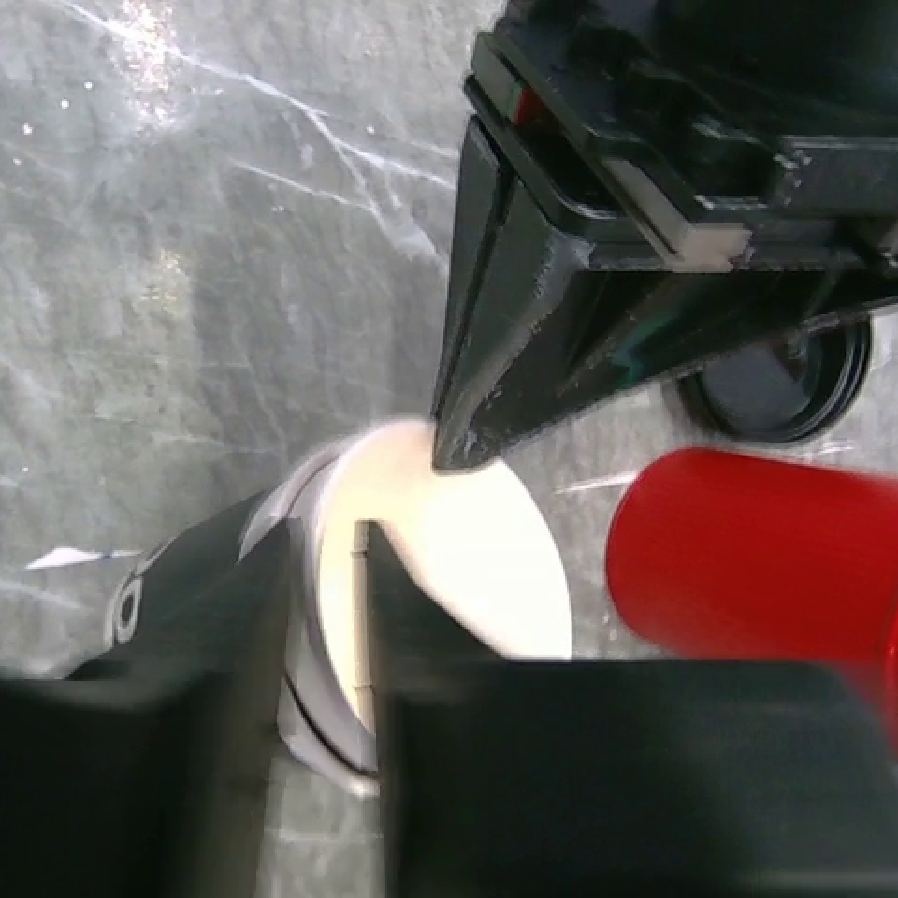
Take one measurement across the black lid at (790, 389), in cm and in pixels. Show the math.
True size ≈ 8.6 cm
Opposite edges: (692, 413), (865, 372)
Apparent size = √((865 − 692)² + (413 − 372)²) = 178 px
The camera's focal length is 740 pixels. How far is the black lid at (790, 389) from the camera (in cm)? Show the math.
Depth = focal length × true size / apparent size = 740 × 8.6 / 178 = 35.8 cm
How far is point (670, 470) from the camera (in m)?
0.354
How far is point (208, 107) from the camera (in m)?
0.267
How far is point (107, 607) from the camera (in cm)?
27.3
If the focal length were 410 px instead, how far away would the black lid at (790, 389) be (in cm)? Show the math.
Depth = focal length × true size / apparent size = 410 × 8.6 / 178 = 19.8 cm
